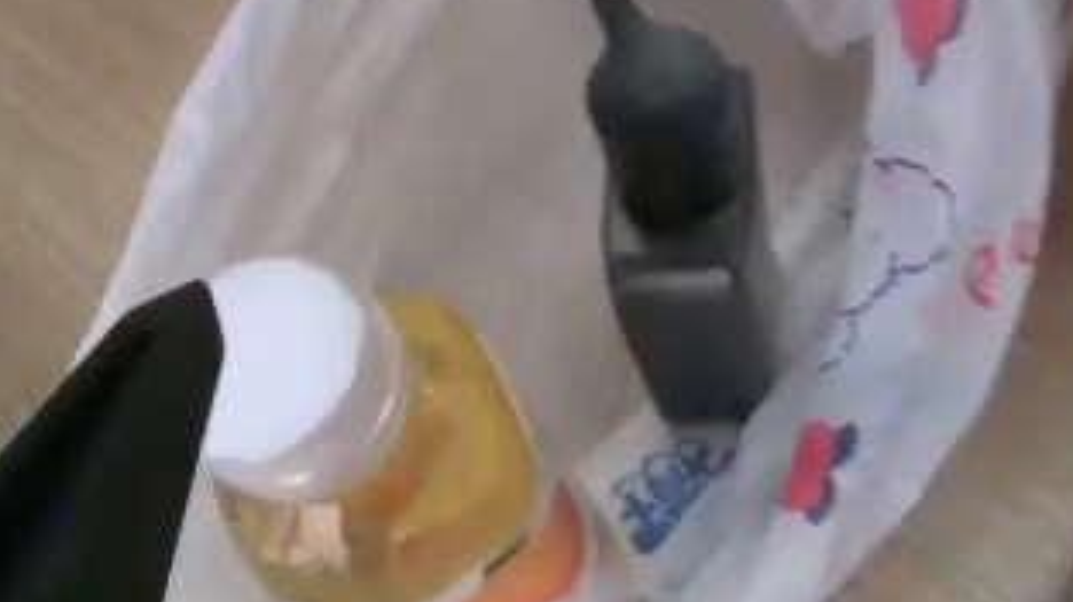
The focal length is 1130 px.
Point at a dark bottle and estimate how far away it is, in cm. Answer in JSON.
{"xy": [689, 259], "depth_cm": 28.0}
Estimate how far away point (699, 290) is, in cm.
28.2
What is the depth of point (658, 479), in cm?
33.1
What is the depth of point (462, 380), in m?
0.222
